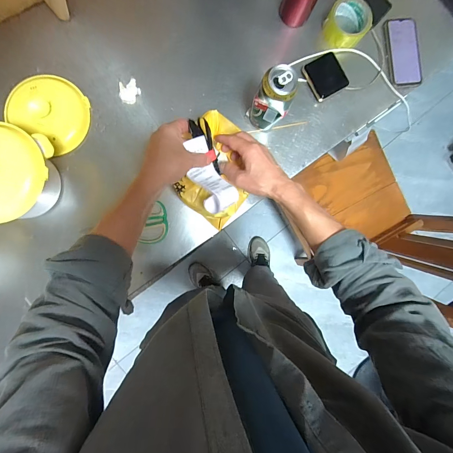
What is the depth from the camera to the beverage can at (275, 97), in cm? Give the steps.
Opposite edges: (288, 65), (259, 129)
Physical size across the line of sight: about 14.4 cm
Size in pixels = sqrt((288 - 259)^2 + (129 - 65)^2) = 70 px
Focal length: about 280 px
Depth = focal length * physical size / size in pixels = 280 * 14.4 / 70 = 57.6 cm
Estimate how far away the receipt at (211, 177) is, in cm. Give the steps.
Opposite edges: (184, 141), (226, 209)
Physical size across the line of sight: about 14.1 cm
Size in pixels = sqrt((226 - 184)^2 + (209 - 141)^2) = 80 px
Depth = focal length * physical size / size in pixels = 280 * 14.1 / 80 = 49.4 cm
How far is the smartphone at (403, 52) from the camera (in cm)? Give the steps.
Opposite edges: (399, 19), (407, 86)
Physical size across the line of sight: about 16.5 cm
Size in pixels = sqrt((407 - 399)^2 + (86 - 19)^2) = 67 px
Depth = focal length * physical size / size in pixels = 280 * 16.5 / 67 = 69.0 cm
